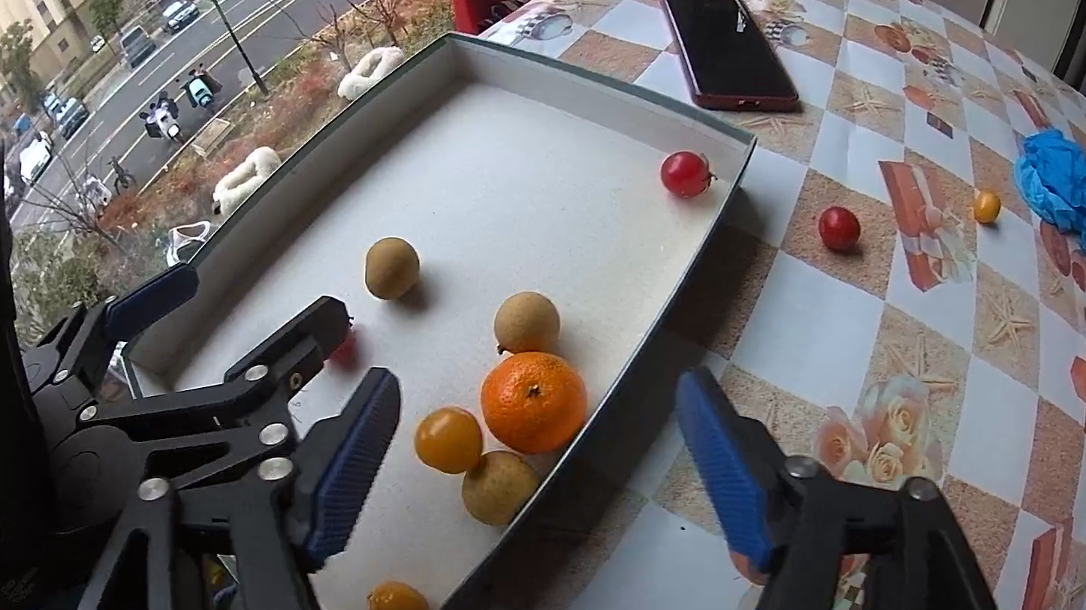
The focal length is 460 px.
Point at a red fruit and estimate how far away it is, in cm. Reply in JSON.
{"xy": [686, 173], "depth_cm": 20.9}
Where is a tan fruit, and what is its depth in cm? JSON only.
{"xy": [500, 487], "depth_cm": 13.7}
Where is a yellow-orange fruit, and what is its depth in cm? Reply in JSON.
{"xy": [449, 440], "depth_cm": 13.9}
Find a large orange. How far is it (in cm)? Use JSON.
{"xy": [534, 402], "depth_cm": 14.5}
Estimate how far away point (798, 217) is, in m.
0.210
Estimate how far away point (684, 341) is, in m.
0.184
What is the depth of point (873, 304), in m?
0.177
